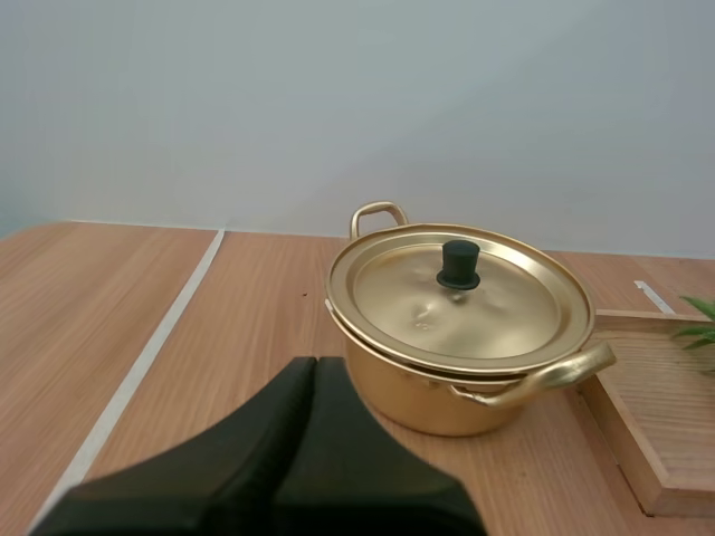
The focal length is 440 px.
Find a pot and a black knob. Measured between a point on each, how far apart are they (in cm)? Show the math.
Pot: pixel (463, 323), depth: about 25.3 cm
Black knob: pixel (460, 254), depth: about 26.8 cm
Difference in the image plane: about 4.1 cm
Depth difference = 26.8 - 25.3 = 1.5 cm
Total distance = sqrt(difference in the image plane^2 + depth difference^2) = sqrt(4.1^2 + 1.5^2) = 4.4 cm
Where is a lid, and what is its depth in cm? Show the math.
Pixel: (453, 298)
Opposite edges: (328, 278), (593, 322)
Span in pixels = sqrt((593 - 328)^2 + (322 - 278)^2) = 269 px
True span: about 16.5 cm
Depth = focal length * true span / span in pixels = 440 * 16.5 / 269 = 27.0 cm
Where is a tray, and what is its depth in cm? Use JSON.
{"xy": [651, 404], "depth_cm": 29.4}
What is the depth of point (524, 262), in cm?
32.4
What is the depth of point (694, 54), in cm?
39.4
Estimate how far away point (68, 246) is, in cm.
44.2
